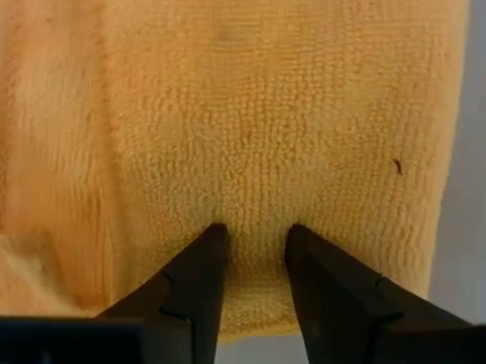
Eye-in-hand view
Question: State whether the towel at x=103, y=106 appears left or right of the gripper.
Answer: Left

Question: How far above or below the gripper's pointing line is the towel at x=103, y=106 in the wrist camera image? Measure in centimeters.
Answer: Up 4.0 centimetres

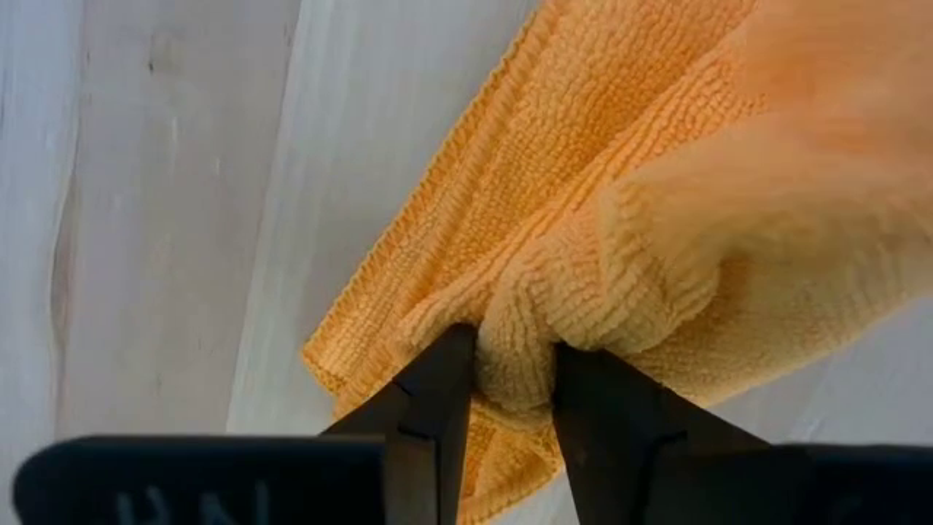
Question: State whether the towel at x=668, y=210 appears left or right of the gripper.
Answer: Right

Question: How far above or below the gripper's pointing line is the towel in the wrist camera image? Measure in centimeters.
Answer: Up 3.4 centimetres

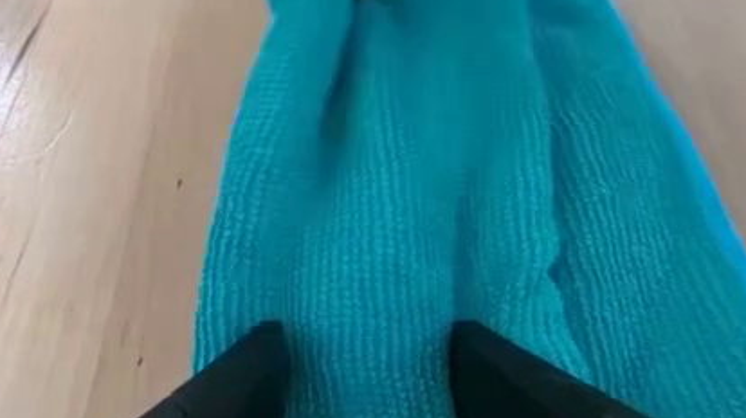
Question: State whether the teal towel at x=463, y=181 appears left or right of the gripper.
Answer: Right

Question: How far above or below the gripper's pointing line is the teal towel in the wrist camera image? Measure in centimeters.
Answer: Up 2.6 centimetres

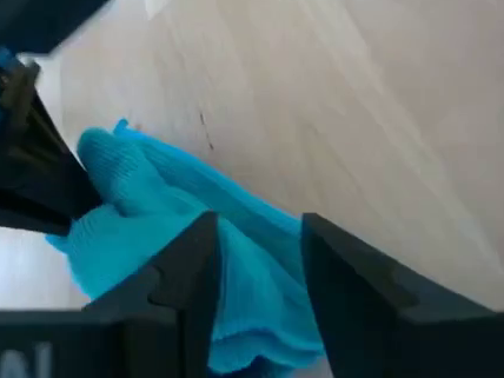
Question: State whether the teal towel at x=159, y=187 appears left or right of the gripper.
Answer: Left

